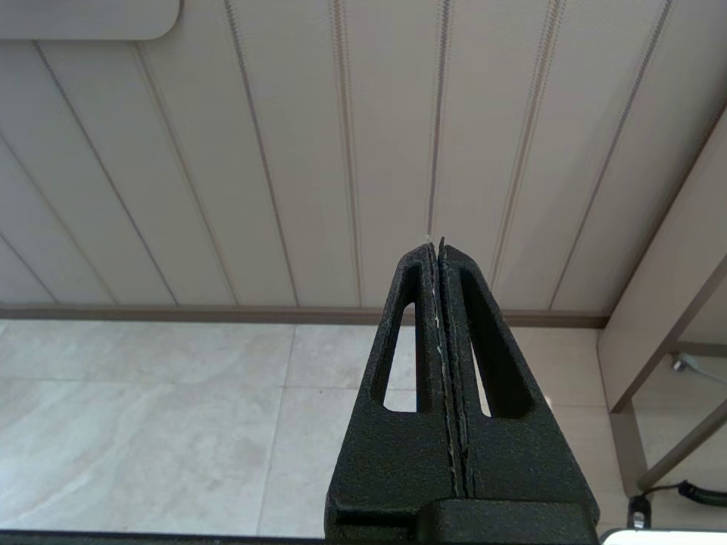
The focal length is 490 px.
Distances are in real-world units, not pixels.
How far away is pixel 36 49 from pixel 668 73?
72.2 centimetres

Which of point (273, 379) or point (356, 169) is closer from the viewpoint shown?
point (356, 169)

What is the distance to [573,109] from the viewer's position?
59.3 centimetres

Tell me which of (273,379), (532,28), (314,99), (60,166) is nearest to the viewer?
(532,28)

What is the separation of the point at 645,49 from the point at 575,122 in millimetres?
106

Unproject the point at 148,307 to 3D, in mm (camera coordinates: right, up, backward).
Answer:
(-397, -66, -936)

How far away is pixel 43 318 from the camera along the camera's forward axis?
963 millimetres

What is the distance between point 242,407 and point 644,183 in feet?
2.329

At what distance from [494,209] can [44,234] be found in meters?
0.701

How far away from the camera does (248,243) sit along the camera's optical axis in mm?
804

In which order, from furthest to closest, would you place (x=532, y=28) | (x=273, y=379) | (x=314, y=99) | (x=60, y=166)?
(x=273, y=379) > (x=60, y=166) > (x=314, y=99) > (x=532, y=28)

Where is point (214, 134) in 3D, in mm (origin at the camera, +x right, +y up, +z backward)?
(-192, 179, -652)

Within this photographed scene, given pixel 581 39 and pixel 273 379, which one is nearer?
pixel 581 39

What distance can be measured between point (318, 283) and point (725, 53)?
0.650 meters

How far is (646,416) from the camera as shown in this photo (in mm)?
810

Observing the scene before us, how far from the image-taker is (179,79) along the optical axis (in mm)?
597

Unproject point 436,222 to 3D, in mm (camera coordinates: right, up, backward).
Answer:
(113, 77, -747)

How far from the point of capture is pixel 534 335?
0.911 meters

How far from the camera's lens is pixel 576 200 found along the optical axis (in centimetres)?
69.7

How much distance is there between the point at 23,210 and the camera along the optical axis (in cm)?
76.5

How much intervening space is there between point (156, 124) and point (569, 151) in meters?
0.537

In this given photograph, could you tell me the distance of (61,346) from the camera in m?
0.926
